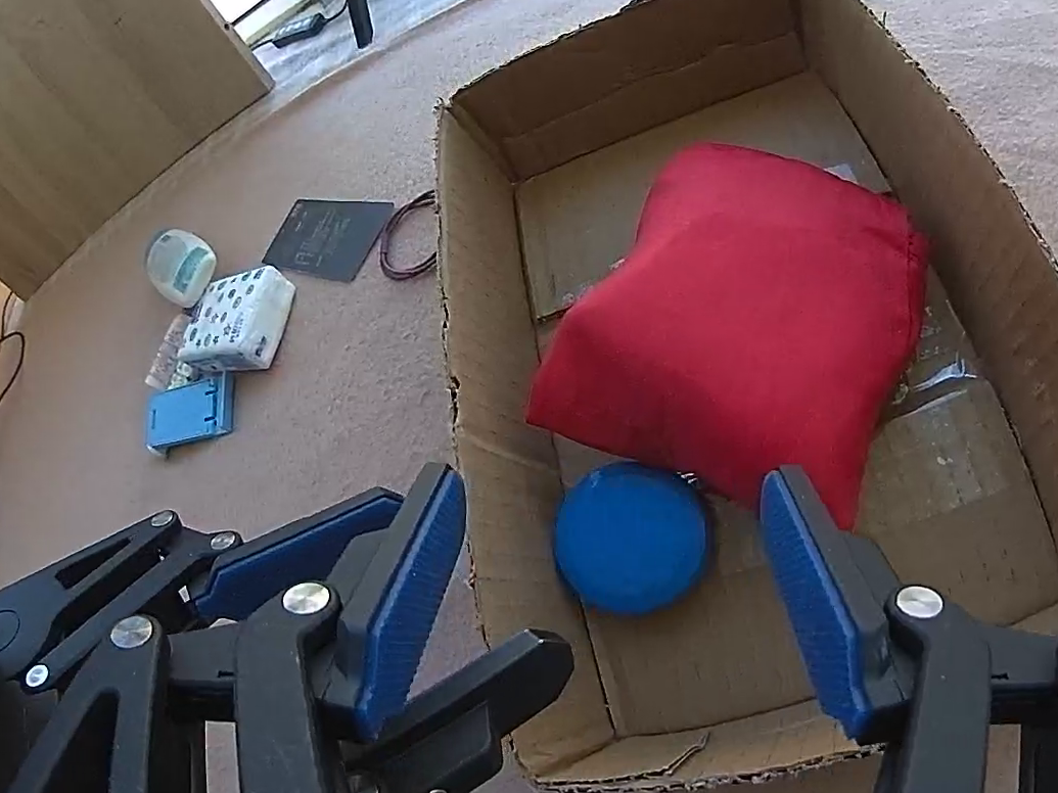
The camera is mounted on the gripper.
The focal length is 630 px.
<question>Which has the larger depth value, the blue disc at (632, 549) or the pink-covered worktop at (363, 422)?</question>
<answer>The pink-covered worktop sits farther back.</answer>
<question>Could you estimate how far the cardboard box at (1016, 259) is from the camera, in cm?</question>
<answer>15.2 centimetres, roughly.</answer>
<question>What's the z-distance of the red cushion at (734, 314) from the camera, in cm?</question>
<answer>It's 17.7 centimetres away.</answer>
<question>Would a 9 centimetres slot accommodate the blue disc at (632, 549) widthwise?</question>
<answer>Yes</answer>
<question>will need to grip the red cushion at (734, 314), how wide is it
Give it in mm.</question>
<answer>I'd put it at 92 millimetres.</answer>
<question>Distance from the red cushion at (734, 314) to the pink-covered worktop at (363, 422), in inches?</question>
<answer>They're about 7.3 inches apart.</answer>
